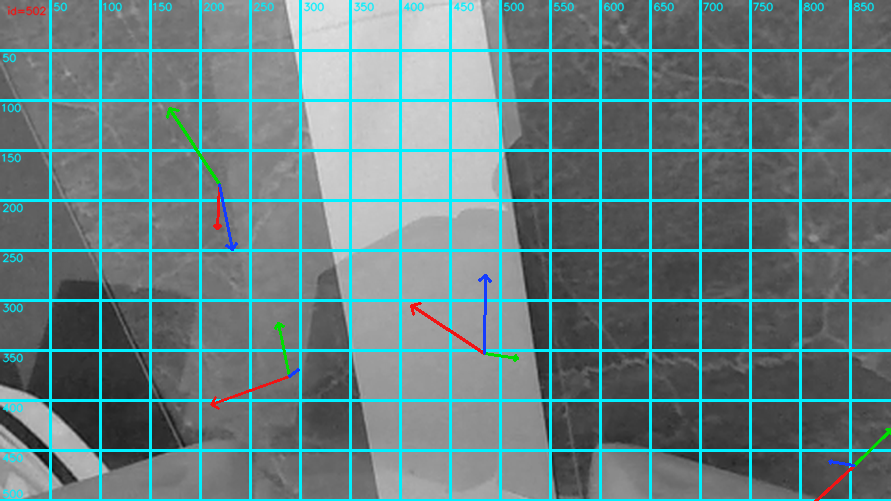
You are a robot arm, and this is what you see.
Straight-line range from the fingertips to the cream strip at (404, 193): 37 mm.
